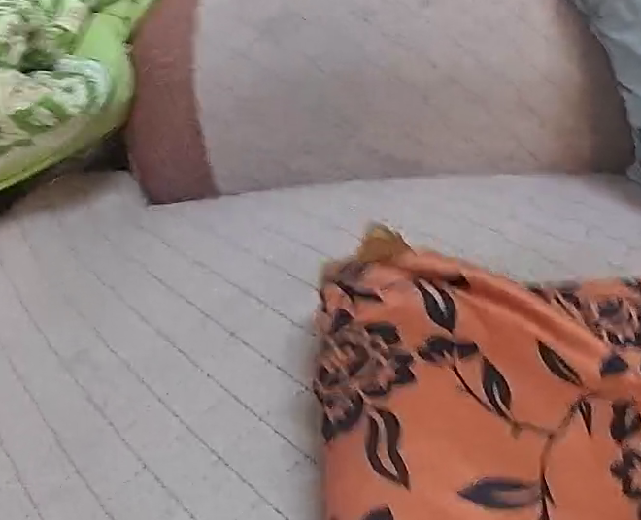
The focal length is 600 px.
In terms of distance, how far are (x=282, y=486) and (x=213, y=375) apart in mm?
102

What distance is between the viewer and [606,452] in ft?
0.73

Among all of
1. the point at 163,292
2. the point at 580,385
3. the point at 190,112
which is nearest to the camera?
the point at 580,385

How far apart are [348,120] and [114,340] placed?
307mm

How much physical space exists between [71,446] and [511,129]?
0.48 metres

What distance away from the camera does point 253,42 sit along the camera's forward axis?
0.58 m

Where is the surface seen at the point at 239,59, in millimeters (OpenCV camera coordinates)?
(-82, -207, 578)

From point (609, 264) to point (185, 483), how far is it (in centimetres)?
33.6

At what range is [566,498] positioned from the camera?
202mm

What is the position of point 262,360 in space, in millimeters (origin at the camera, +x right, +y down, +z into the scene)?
(-37, 63, 373)

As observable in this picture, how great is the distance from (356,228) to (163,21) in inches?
13.66

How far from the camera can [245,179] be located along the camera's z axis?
0.61 metres

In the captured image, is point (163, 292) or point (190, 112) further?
point (190, 112)

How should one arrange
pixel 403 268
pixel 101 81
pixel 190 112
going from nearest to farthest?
pixel 403 268 < pixel 101 81 < pixel 190 112

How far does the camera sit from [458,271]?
0.29 metres

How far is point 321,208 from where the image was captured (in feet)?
1.76

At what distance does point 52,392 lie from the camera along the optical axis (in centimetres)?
38.0

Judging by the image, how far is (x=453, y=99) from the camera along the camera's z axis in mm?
566

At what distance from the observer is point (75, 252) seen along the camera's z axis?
541mm

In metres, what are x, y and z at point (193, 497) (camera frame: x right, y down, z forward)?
(-0.069, 0.121, 0.290)

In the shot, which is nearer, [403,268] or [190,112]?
[403,268]

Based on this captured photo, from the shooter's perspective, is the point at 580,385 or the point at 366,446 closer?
the point at 366,446

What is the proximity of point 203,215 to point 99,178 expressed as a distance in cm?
18.3
